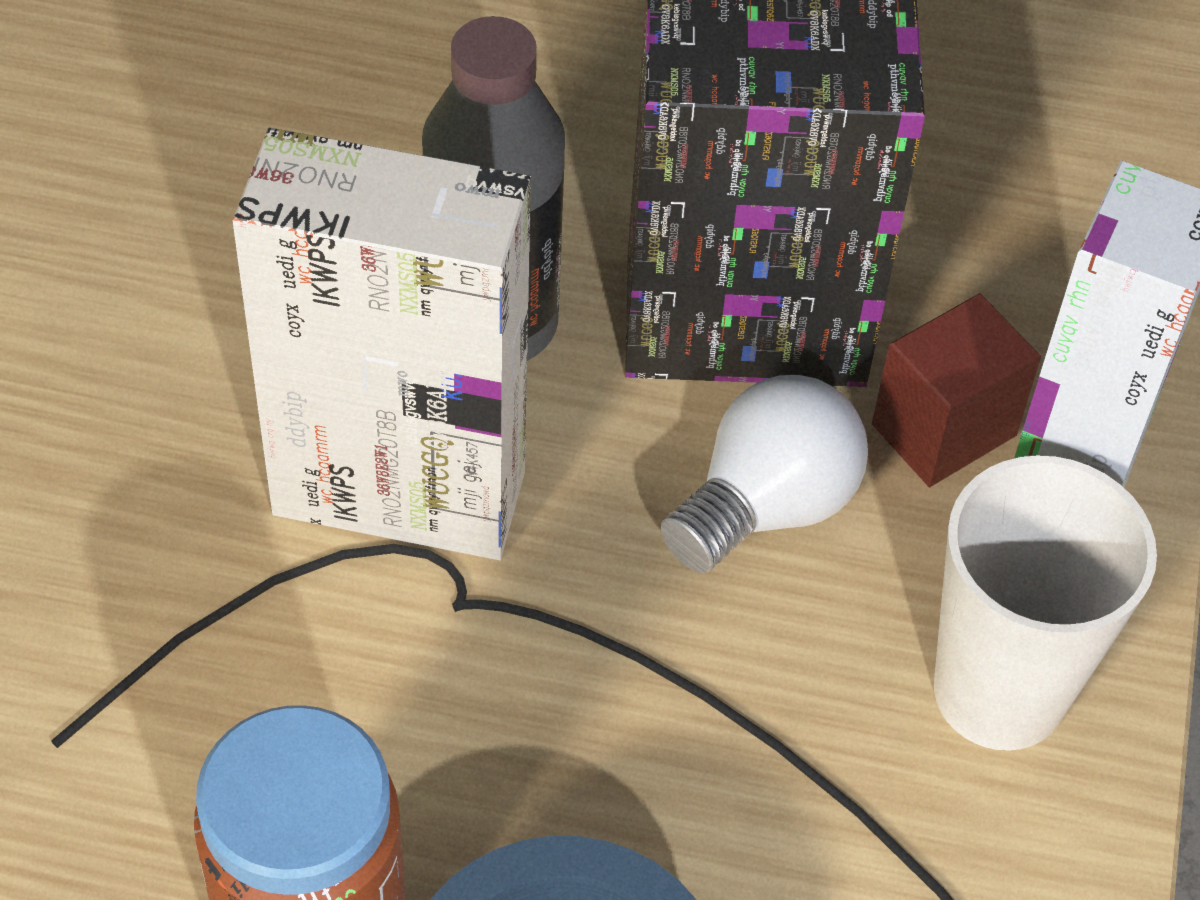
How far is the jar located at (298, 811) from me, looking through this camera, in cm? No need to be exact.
about 72 cm
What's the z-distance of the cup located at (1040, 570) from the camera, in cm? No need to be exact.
about 88 cm
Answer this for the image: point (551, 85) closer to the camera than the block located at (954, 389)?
no
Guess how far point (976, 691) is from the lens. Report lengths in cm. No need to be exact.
about 86 cm
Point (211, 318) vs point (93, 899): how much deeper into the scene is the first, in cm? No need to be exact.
about 14 cm
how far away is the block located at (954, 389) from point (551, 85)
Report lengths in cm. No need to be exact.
about 25 cm
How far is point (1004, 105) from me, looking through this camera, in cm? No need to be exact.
about 106 cm
